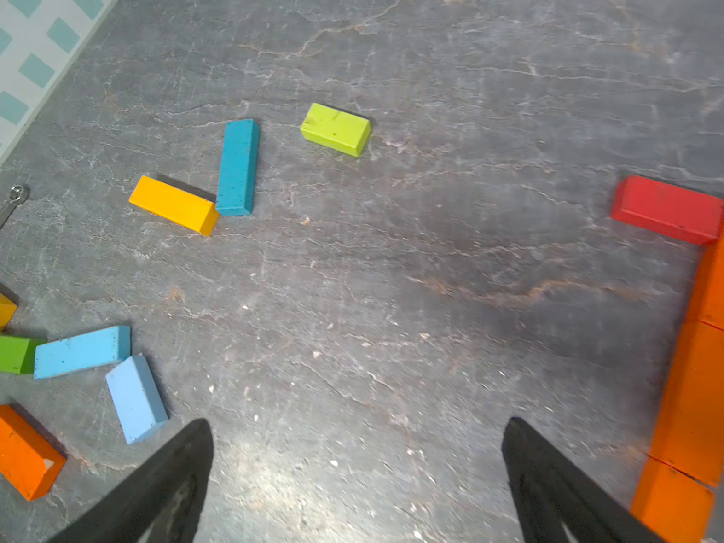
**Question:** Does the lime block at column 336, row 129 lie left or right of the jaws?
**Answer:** left

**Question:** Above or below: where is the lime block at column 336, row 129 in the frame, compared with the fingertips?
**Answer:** above

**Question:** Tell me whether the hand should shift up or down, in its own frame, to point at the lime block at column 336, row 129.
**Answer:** up

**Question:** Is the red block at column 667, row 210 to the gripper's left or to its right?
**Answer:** right

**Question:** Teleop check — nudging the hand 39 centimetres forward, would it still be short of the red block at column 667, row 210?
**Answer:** no

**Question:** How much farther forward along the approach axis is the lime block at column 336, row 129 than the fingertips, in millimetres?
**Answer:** 246 millimetres

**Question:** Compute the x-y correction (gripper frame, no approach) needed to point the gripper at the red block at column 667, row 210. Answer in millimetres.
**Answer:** right by 222 millimetres, then up by 23 millimetres

